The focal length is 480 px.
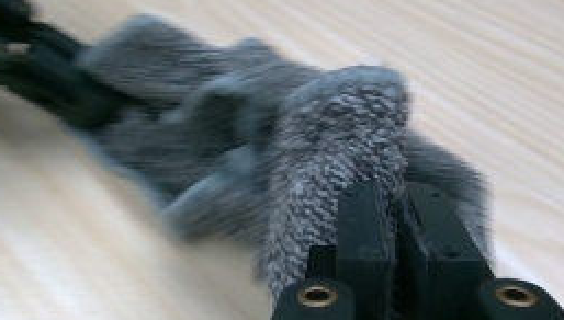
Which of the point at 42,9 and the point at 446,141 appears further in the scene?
the point at 42,9

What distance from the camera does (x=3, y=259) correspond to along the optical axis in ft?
0.607

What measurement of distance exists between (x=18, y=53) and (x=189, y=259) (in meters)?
0.097

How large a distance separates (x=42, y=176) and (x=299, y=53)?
5.15 inches

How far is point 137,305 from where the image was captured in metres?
0.172

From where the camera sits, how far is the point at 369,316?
0.254 ft

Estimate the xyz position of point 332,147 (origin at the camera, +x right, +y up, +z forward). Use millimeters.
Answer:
(13, 3, 122)

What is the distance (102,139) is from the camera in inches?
8.22

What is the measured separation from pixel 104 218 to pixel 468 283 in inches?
6.14

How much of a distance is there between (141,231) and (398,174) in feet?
0.371

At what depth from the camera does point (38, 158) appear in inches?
8.39

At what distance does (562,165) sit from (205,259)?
0.534ft

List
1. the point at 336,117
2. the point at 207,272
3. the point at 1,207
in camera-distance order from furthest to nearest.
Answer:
the point at 1,207
the point at 207,272
the point at 336,117

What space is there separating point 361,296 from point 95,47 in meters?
0.166

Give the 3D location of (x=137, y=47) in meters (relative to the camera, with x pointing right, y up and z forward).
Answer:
(-0.056, 0.044, 0.201)

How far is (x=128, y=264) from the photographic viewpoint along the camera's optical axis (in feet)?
0.598

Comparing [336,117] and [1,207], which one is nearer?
[336,117]

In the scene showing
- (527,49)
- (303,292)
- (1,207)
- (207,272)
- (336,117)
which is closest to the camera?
(303,292)

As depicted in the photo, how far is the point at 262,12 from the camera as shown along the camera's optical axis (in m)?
0.273

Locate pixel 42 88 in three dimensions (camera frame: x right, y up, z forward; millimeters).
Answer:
(-90, 27, 196)

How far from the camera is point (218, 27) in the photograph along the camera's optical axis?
0.265 meters

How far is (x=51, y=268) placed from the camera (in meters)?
0.182

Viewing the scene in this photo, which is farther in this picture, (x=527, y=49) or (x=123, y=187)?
(x=527, y=49)
